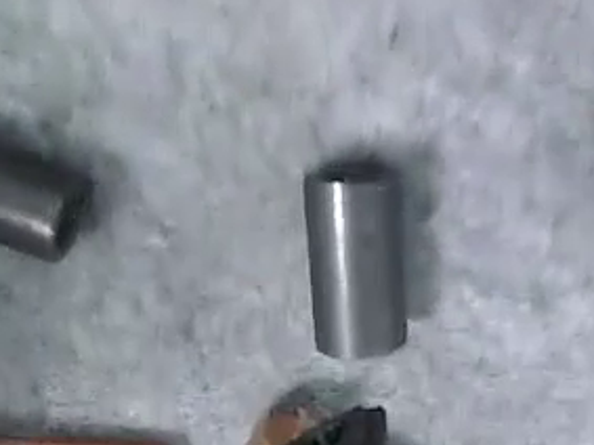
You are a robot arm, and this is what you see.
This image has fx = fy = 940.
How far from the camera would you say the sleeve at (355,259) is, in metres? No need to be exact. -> The depth is 0.17 m.
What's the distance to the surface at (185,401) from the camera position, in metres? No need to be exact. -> Roughly 0.20 m from the viewpoint.
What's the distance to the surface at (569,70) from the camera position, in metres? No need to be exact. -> The depth is 0.17 m.
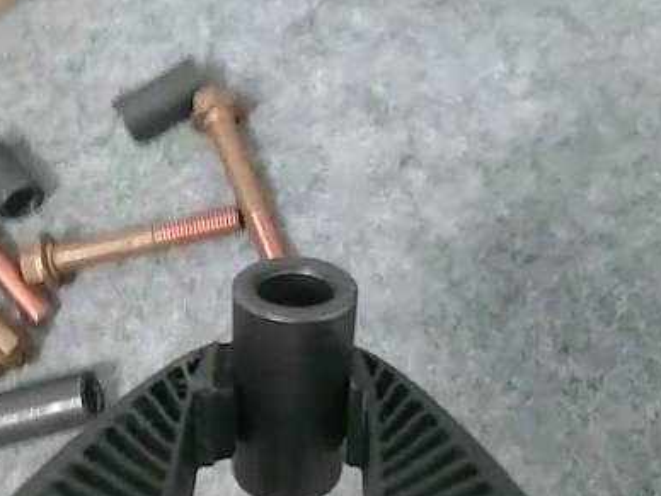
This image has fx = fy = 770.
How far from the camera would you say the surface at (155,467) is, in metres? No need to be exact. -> The depth is 0.10 m.
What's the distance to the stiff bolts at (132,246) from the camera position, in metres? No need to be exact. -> Roughly 0.26 m from the viewpoint.
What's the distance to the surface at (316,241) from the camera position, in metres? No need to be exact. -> The depth is 0.26 m.
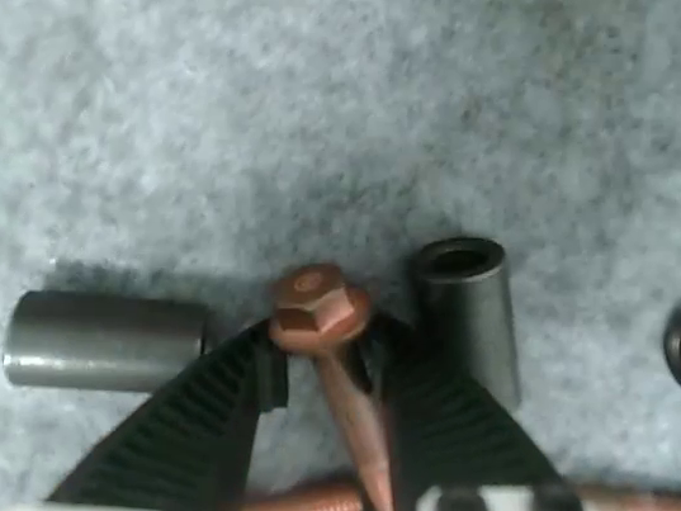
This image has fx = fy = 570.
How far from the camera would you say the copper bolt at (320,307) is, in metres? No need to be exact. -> The depth is 0.11 m.
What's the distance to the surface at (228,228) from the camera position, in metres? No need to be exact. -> Roughly 0.11 m from the viewpoint.
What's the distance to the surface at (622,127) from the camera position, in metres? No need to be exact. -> The depth is 0.11 m.
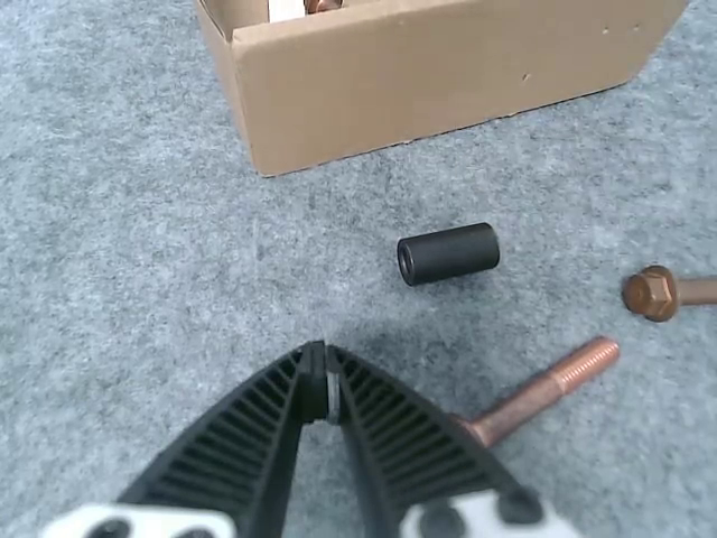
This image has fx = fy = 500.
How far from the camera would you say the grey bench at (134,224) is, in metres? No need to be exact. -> The depth is 0.20 m.
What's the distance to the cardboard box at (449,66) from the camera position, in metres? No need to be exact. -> Roughly 0.19 m from the viewpoint.
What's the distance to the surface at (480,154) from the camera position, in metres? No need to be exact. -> The depth is 0.22 m.
